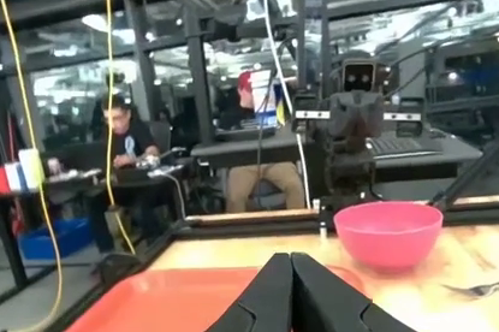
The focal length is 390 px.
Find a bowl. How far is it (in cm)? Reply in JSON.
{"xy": [380, 239], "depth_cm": 51.8}
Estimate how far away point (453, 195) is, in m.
0.696
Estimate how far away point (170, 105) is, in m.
3.622
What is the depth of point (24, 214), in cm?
340.1
